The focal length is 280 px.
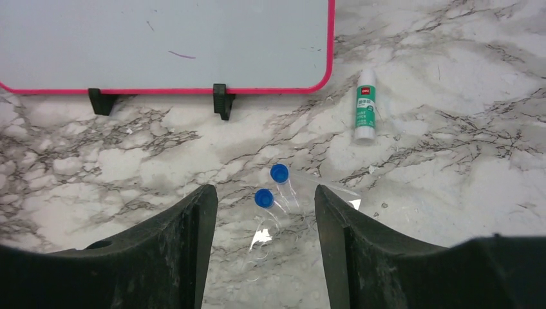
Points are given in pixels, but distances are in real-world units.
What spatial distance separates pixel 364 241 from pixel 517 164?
27.8cm

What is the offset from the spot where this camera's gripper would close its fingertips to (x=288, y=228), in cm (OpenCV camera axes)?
(1.9, 5.1, 12.1)

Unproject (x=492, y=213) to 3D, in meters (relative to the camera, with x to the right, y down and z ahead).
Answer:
(0.197, 0.052, 0.250)

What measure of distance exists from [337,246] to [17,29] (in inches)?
16.40

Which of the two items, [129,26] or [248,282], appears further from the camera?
[129,26]

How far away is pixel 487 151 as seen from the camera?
269mm

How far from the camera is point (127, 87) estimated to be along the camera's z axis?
1.041 feet

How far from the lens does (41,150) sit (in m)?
0.341

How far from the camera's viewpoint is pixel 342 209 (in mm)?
105

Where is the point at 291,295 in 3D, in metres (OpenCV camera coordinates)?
(0.015, 0.125, 0.250)

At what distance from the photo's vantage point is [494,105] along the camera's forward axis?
0.930 ft

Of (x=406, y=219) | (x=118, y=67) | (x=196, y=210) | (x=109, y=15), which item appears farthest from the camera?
(x=118, y=67)

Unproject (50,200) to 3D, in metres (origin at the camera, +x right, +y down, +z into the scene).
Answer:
(-0.256, 0.051, 0.316)

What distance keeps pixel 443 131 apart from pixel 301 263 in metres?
0.194

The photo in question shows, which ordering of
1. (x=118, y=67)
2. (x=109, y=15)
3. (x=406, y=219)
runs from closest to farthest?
1. (x=406, y=219)
2. (x=109, y=15)
3. (x=118, y=67)

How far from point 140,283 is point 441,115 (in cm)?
31.0

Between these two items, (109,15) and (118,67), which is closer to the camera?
(109,15)

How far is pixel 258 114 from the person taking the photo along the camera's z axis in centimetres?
31.7

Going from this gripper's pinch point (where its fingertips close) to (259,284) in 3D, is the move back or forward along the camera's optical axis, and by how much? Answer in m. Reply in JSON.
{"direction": "forward", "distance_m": 0.108}

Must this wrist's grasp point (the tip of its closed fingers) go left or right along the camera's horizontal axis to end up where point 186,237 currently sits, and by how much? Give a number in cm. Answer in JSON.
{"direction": "left", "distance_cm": 2.6}

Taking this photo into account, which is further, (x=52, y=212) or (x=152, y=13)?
(x=52, y=212)

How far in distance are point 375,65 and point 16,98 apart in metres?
0.471

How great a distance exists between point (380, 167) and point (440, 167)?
0.185 feet

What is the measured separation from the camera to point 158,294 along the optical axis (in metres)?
0.076

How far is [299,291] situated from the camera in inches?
9.85

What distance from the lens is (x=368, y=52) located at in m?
0.325

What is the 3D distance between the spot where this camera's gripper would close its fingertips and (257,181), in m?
0.142
